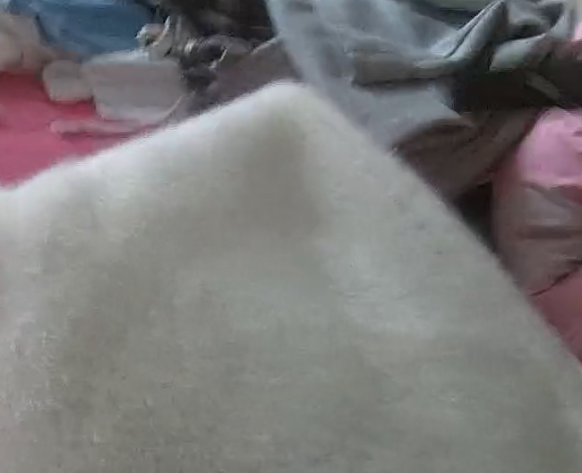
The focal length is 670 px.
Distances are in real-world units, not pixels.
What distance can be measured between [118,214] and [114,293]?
0.04 meters

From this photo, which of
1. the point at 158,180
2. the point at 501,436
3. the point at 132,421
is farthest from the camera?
the point at 158,180

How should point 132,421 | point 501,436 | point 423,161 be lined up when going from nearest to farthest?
point 132,421 → point 501,436 → point 423,161

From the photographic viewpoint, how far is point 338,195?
262 mm

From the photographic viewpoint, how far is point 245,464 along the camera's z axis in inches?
6.64

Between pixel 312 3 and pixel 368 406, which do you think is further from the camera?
pixel 312 3

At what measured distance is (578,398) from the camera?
0.22 meters

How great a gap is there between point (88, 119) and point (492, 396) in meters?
0.36

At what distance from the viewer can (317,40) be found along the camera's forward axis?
49.5 cm

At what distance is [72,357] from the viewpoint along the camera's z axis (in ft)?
0.58

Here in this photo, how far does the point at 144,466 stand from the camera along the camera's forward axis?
0.530 ft

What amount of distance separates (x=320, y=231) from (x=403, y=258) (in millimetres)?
32

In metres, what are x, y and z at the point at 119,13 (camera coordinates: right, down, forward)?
(-0.147, -0.198, 0.552)

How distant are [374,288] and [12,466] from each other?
0.13 metres

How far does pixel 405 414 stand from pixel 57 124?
0.33 meters

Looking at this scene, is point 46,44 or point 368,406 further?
point 46,44

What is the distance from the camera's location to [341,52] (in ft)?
1.56

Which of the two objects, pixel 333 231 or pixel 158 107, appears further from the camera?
pixel 158 107

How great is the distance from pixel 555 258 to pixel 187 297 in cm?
32.7

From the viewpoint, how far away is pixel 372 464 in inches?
7.04

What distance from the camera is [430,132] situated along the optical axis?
17.49 inches

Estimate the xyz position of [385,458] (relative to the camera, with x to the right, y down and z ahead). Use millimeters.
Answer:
(27, 62, 181)

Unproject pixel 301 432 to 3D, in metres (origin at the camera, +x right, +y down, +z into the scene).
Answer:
(0.003, 0.054, 0.180)
